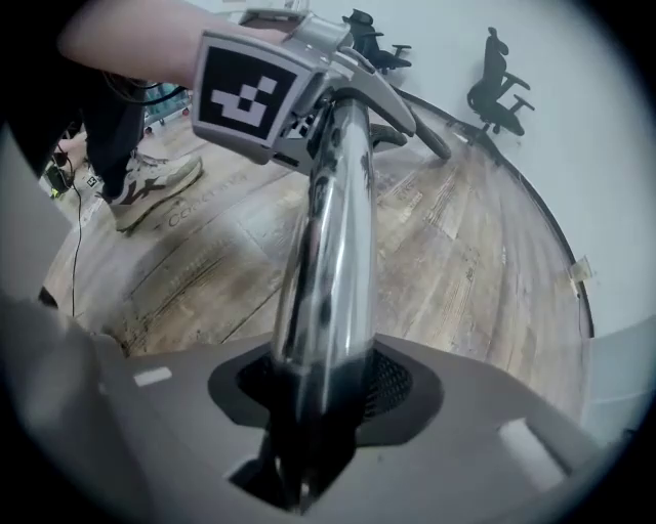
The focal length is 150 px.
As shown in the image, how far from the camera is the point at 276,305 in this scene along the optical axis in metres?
0.210

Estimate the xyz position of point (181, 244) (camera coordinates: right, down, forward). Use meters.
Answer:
(-0.269, -0.022, 0.230)

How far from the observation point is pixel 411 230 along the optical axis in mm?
301

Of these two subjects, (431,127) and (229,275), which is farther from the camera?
(431,127)

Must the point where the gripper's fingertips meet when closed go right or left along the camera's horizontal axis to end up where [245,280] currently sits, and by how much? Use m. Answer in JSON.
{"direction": "left", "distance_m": 0.115}

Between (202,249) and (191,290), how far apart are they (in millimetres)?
74

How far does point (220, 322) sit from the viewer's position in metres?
0.188

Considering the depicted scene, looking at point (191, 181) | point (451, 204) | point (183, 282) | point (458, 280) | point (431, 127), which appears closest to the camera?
point (183, 282)

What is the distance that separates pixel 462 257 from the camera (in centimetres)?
29.3

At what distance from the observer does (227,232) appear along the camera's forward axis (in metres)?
0.250

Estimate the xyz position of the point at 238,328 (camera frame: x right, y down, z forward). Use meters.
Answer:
(-0.122, 0.101, 0.190)

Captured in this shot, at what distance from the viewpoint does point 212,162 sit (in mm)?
339

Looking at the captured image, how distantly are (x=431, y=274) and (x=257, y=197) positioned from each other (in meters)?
0.374

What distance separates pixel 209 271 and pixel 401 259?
1.083 ft

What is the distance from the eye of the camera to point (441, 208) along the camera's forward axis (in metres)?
0.353

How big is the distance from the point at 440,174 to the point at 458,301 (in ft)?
1.472

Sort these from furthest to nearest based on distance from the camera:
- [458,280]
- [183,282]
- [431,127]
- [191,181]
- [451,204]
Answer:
1. [431,127]
2. [451,204]
3. [191,181]
4. [458,280]
5. [183,282]

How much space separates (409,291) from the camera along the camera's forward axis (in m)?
0.243

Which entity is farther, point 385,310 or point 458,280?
point 458,280

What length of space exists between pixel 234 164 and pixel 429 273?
0.520 meters

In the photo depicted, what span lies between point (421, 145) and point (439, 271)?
612mm

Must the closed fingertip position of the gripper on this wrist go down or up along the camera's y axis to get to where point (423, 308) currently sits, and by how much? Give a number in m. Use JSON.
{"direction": "down", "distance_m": 0.037}

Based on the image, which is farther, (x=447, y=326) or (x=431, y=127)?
(x=431, y=127)

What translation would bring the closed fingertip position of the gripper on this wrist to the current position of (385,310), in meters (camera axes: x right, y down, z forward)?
(0.100, 0.032, 0.118)

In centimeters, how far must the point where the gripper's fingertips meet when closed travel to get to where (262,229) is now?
21.1

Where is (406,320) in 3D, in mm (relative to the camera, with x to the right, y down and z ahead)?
(128, 103, 221)

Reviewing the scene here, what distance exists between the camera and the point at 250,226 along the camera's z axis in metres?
0.262
